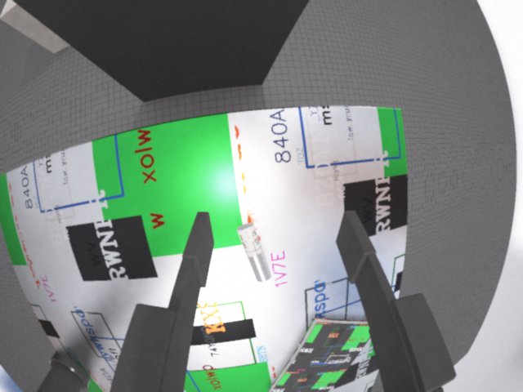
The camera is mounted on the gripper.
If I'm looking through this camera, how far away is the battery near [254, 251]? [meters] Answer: Close to 0.22m.
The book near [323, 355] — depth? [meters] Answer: Somewhere near 0.27m.
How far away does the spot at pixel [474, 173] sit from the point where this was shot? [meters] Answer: 1.53m or so.
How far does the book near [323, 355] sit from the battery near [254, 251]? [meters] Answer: I get 0.22m.
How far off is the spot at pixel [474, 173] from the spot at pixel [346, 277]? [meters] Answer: The distance is about 2.50m.
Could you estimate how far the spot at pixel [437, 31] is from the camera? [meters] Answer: 1.25m.
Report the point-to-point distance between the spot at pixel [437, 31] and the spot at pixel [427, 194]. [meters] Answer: Somewhere around 1.69m.
